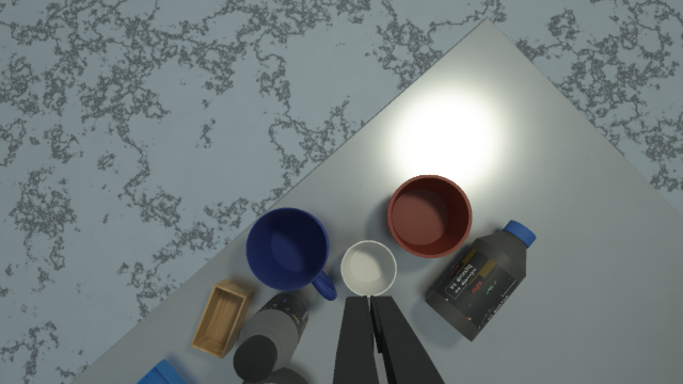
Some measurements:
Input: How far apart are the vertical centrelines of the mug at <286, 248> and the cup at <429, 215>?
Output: 0.139 meters
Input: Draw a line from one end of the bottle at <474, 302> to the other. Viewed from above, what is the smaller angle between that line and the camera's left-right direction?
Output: 49 deg
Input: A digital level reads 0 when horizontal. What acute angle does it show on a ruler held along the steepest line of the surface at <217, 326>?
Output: 0 deg
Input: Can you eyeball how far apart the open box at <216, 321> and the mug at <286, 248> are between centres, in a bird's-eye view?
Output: 0.108 meters
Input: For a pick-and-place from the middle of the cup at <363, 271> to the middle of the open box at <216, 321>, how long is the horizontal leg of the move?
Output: 0.163 meters
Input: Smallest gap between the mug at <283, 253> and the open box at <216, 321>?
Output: 0.034 meters
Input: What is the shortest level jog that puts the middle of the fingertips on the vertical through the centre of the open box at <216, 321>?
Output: 0.160 meters
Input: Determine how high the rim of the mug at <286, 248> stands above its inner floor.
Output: 0.074 meters
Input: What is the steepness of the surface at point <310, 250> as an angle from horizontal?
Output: 0 deg
